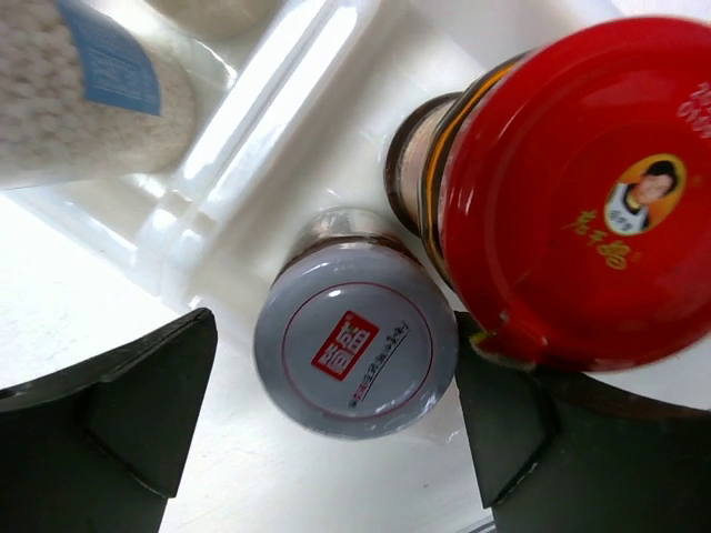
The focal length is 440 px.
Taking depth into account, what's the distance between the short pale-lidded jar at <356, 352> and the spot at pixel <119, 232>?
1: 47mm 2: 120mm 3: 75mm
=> 2
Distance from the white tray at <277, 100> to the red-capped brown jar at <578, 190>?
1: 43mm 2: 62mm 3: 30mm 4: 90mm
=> 4
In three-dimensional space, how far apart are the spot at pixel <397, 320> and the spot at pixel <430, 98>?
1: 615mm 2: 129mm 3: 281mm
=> 2
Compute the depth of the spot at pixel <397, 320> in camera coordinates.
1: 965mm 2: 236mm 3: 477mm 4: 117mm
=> 4
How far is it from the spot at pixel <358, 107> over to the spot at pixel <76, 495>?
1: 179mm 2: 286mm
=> 1
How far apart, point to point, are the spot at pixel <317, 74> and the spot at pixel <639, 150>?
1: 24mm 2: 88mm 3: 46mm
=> 2
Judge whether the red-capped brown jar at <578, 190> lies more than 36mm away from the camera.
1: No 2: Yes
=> 2
